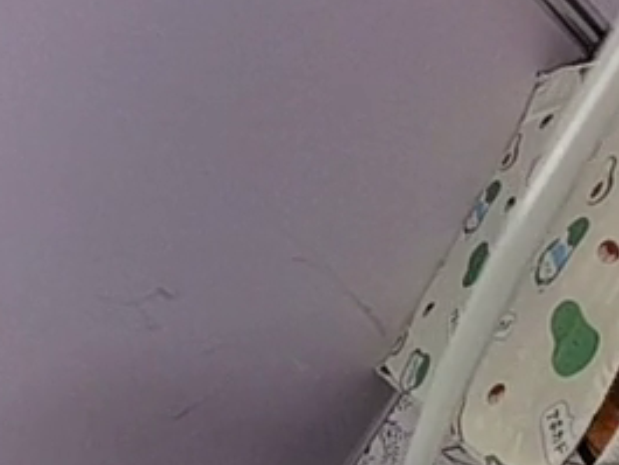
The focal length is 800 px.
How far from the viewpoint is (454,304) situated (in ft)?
2.142

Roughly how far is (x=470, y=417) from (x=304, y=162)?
0.269 m

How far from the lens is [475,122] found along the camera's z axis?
0.740 m

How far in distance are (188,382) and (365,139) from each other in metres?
0.263

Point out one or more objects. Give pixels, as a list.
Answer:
- thin white pole (564,162)

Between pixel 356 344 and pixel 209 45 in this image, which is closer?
pixel 209 45

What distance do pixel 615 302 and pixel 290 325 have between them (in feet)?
1.058

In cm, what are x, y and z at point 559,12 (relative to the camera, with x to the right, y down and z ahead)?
(24.7, -21.6, 74.0)

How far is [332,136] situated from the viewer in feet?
2.255

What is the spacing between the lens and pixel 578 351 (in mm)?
462

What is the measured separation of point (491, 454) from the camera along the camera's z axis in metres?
0.475

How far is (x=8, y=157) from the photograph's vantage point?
1.923 ft

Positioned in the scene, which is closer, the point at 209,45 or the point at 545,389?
the point at 545,389

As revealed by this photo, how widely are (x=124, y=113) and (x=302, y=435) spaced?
335 mm

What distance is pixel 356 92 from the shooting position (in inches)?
27.01

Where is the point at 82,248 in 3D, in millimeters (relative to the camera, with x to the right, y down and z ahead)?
(-181, 15, 623)

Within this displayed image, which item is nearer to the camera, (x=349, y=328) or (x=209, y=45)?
(x=209, y=45)

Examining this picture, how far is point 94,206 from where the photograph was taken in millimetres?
620
